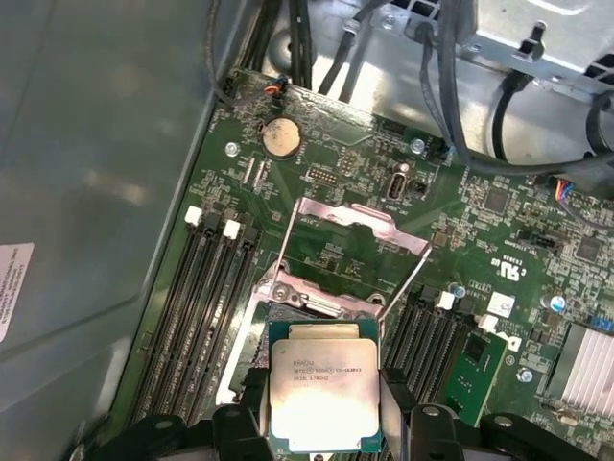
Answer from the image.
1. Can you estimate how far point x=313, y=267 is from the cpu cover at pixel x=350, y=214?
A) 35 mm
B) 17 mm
A) 35 mm
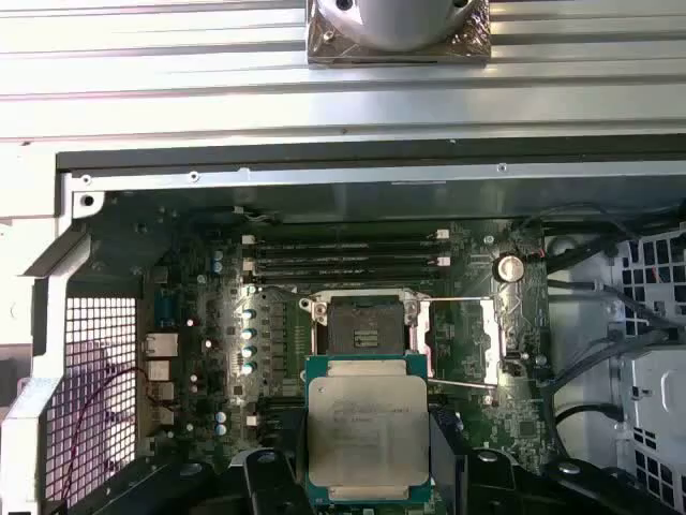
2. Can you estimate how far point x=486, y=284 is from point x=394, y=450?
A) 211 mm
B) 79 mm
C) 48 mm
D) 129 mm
A) 211 mm
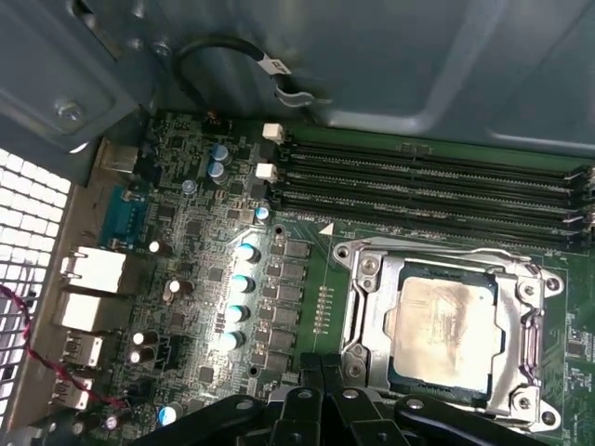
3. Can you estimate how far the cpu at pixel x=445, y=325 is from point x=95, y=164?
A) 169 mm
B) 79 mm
A) 169 mm
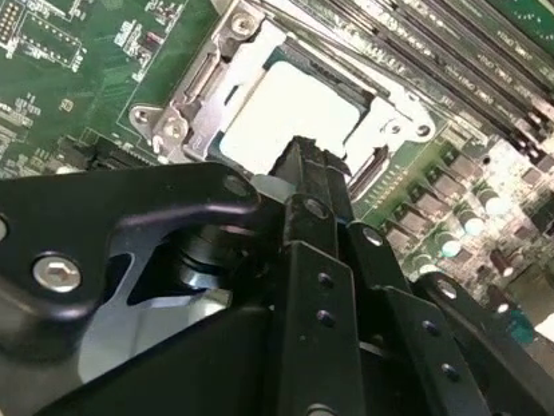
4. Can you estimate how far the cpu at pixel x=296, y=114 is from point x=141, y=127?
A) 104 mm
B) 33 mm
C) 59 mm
C) 59 mm
